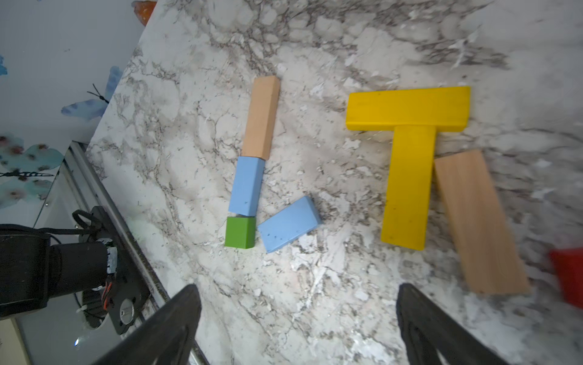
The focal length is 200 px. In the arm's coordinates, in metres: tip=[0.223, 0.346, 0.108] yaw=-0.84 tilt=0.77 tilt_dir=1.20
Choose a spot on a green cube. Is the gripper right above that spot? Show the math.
Green cube: pixel (240, 237)
Spot straight below the gripper: (338, 263)
Offset right in the image ~ -0.102 m
Offset up in the image ~ 0.019 m
Image right, in the arm's axes = (cos(yaw), sin(yaw)) = (cos(-0.84), sin(-0.84)) = (0.667, -0.745)
Image up, in the arm's axes = (-sin(yaw), cos(yaw)) = (0.745, 0.667)
Move = offset right * image right + offset up * image up = -0.102 * (0.667, -0.745) + 0.019 * (0.745, 0.667) = (-0.054, 0.089) m
New position = tip + move = (0.223, 0.346) + (-0.054, 0.089) = (0.169, 0.435) m
Distance to move = sqrt((-0.054)**2 + 0.089**2) = 0.104 m
Lined up (within 0.02 m)? 0.104 >= 0.02, so no
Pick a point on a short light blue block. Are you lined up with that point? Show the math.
Short light blue block: pixel (246, 190)
Spot straight below the gripper: (338, 263)
Offset right in the image ~ -0.096 m
Offset up in the image ~ 0.066 m
Image right, in the arm's axes = (cos(yaw), sin(yaw)) = (cos(-0.84), sin(-0.84)) = (0.667, -0.745)
Image up, in the arm's axes = (-sin(yaw), cos(yaw)) = (0.745, 0.667)
Move = offset right * image right + offset up * image up = -0.096 * (0.667, -0.745) + 0.066 * (0.745, 0.667) = (-0.015, 0.116) m
New position = tip + move = (0.223, 0.346) + (-0.015, 0.116) = (0.208, 0.462) m
Distance to move = sqrt((-0.015)**2 + 0.116**2) = 0.117 m
Lined up (within 0.02 m)? 0.117 >= 0.02, so no
